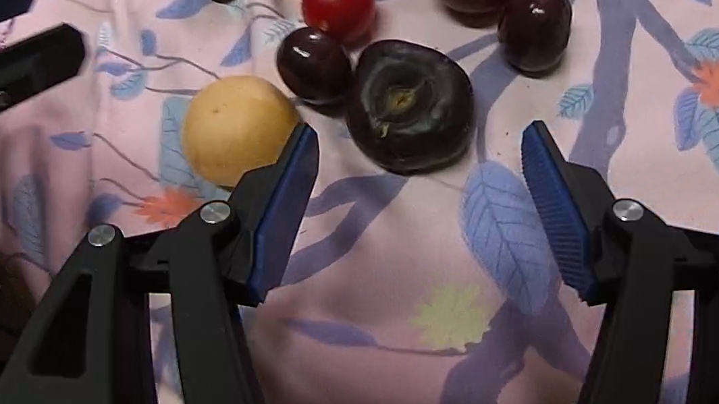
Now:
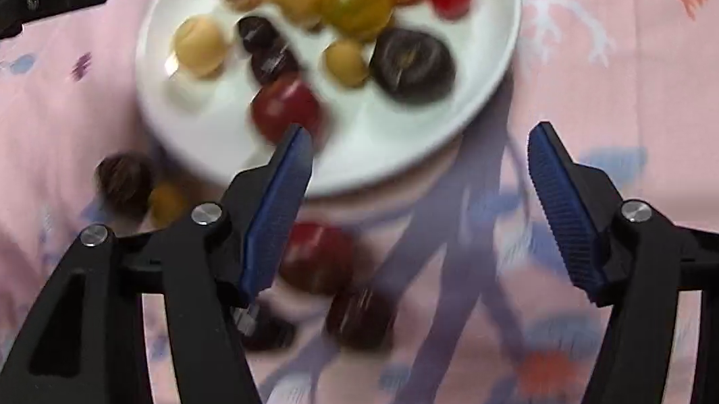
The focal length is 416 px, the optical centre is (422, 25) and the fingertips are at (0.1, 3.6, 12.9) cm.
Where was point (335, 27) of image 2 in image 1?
out of view
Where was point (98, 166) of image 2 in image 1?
out of view
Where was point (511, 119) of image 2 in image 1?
out of view
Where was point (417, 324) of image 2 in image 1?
[585, 46]
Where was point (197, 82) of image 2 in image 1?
out of view
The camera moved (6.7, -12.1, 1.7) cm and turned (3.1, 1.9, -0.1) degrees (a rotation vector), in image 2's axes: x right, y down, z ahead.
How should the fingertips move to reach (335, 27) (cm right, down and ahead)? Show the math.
Match in image 1: out of view, so can't triangulate
Depth ≈ 24.5 cm
Right of the camera = (x - centre x) × depth / focal length = (335 - 422) × 24.5 / 416 = -5.1 cm
Down from the camera = (y - centre y) × depth / focal length = (27 - 25) × 24.5 / 416 = 0.1 cm
Offset = (right, down, depth) - fingertips = (-5.1, 0.1, 24.5) - (0.1, 3.6, 12.9) = (-5.2, -3.5, 11.6) cm
Would the fingertips close on that exact spot? no
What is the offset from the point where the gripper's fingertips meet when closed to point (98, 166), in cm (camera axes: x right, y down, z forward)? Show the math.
Match in image 1: out of view, so can't triangulate
Depth ≈ 18.9 cm
Right of the camera ≈ -20.2 cm
Down from the camera ≈ 8.8 cm
Offset = (right, down, depth) - fingertips = (-20.2, 8.8, 18.9) - (0.1, 3.6, 12.9) = (-20.3, 5.2, 6.0) cm
Would the fingertips close on that exact spot? no
